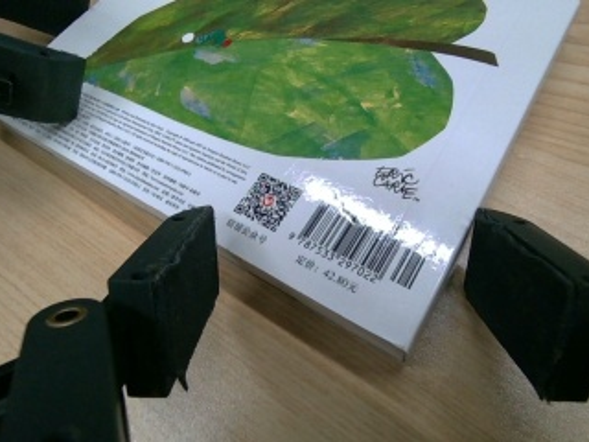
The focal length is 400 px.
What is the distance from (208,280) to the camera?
0.279 ft

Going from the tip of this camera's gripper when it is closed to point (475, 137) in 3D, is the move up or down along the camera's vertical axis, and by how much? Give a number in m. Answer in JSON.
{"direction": "up", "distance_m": 0.027}

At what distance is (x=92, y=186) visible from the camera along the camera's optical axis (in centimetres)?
14.3

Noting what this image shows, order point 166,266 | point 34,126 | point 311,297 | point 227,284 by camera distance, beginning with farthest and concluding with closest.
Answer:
point 34,126 → point 227,284 → point 311,297 → point 166,266

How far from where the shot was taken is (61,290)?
12.6cm

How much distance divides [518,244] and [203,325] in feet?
0.208

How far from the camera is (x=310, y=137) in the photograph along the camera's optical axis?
108mm

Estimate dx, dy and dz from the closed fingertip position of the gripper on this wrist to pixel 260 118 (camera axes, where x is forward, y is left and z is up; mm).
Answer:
(5, 23, 36)

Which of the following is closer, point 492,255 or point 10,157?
point 492,255

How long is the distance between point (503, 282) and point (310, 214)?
0.146ft

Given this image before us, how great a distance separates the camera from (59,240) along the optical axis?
13.4 centimetres

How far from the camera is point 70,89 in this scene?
136 millimetres

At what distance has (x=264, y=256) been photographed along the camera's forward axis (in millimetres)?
95

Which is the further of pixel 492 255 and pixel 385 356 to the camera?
pixel 385 356

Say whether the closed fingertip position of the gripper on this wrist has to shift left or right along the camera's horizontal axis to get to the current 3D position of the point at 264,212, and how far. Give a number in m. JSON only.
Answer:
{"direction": "left", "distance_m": 0.020}

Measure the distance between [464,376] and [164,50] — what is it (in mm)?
150

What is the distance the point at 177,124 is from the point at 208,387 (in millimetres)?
78

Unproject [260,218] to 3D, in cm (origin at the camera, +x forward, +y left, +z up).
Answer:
(9.9, 0.8, 0.1)

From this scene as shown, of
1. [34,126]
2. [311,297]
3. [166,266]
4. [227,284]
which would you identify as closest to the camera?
[166,266]

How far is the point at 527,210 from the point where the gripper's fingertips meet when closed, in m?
0.056

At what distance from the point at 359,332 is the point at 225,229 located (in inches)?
1.61

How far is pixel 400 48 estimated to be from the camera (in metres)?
0.121

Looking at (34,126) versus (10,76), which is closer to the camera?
(10,76)

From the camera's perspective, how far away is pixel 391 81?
11.3 centimetres

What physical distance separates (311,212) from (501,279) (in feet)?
0.143

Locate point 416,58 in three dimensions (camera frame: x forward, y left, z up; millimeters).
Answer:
(117, -36, 48)

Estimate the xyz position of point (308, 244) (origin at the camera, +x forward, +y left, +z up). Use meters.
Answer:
(0.094, -0.003, -0.005)
